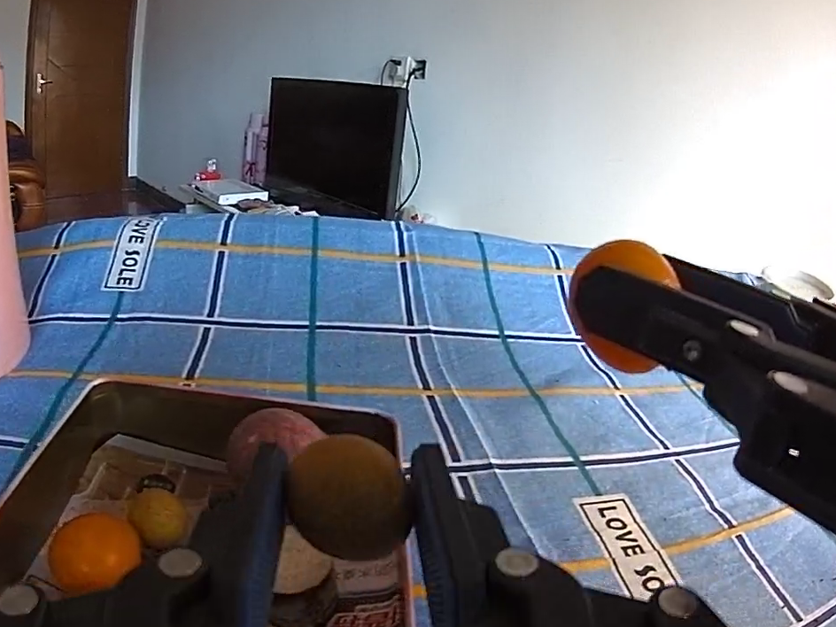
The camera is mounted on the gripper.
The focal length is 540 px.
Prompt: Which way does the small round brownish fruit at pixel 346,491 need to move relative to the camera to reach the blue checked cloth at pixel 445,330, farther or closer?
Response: Farther.

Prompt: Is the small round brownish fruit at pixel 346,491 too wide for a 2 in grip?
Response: No.

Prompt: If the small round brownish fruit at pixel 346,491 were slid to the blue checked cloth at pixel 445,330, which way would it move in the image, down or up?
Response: Up.

